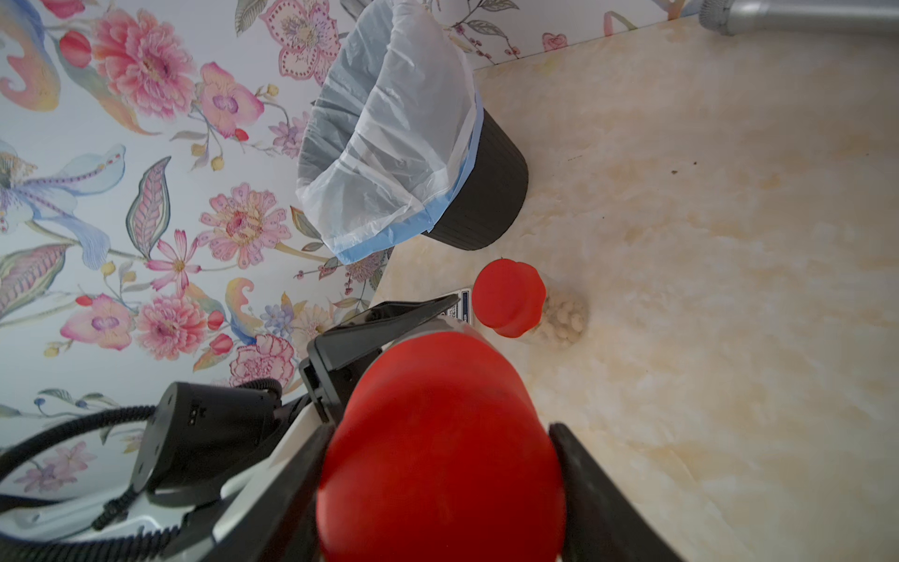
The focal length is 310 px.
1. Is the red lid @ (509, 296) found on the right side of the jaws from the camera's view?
Yes.
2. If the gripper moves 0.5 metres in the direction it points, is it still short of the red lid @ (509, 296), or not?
No.
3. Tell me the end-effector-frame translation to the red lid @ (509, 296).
Right by 0.064 metres; down by 0.066 metres; forward by 0.194 metres.
